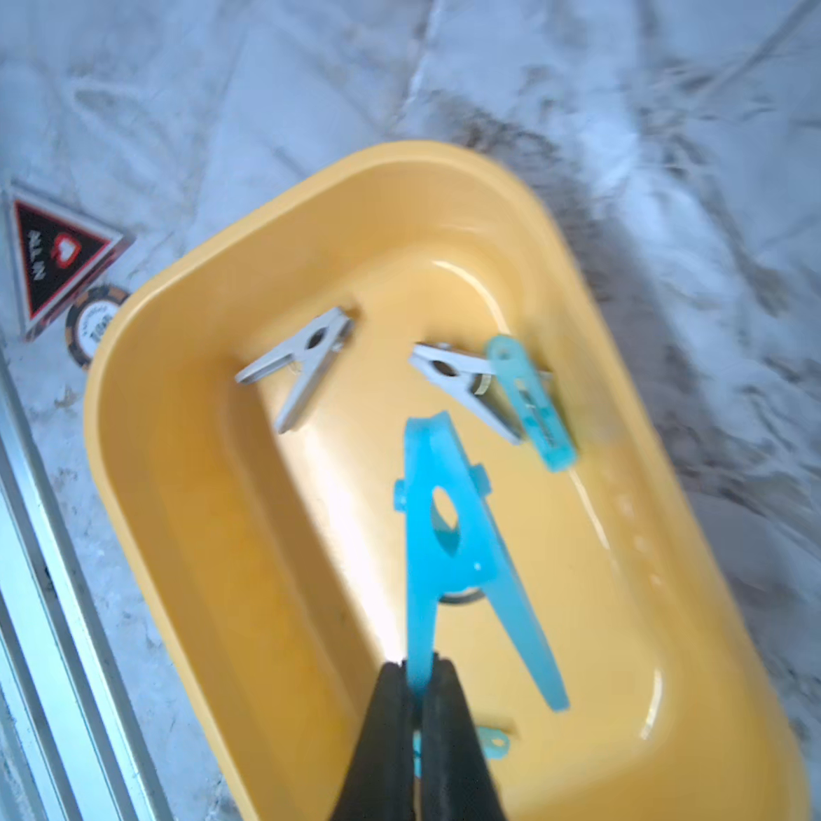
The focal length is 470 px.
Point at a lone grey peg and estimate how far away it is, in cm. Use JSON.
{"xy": [304, 365], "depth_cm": 19.9}
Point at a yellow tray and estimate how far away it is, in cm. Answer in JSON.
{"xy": [165, 465], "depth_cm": 18.2}
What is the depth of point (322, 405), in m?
0.210
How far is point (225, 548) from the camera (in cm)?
19.5
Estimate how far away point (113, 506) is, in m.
0.157
